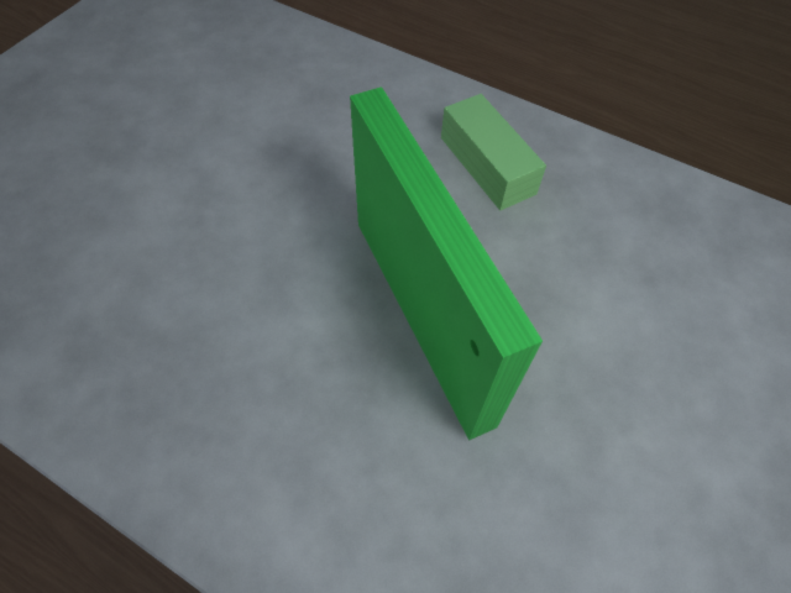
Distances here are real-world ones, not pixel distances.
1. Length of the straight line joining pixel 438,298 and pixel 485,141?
about 217 millimetres
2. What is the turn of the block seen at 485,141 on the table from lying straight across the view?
about 61°
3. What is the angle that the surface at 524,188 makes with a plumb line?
about 0°
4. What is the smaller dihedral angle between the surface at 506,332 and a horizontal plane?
about 0°
